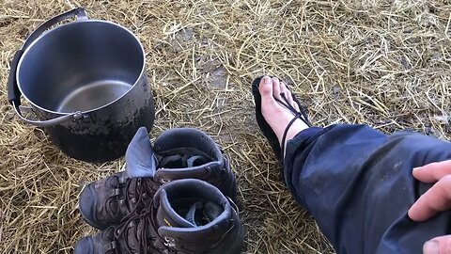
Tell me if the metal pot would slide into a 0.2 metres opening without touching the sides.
No.
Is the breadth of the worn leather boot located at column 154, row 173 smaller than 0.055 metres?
No.
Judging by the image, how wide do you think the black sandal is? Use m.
Probably around 0.09 metres.
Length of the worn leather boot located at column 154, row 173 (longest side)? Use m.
About 0.27 metres, I think.
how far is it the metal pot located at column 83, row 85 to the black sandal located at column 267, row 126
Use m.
My estimate is 0.40 metres.
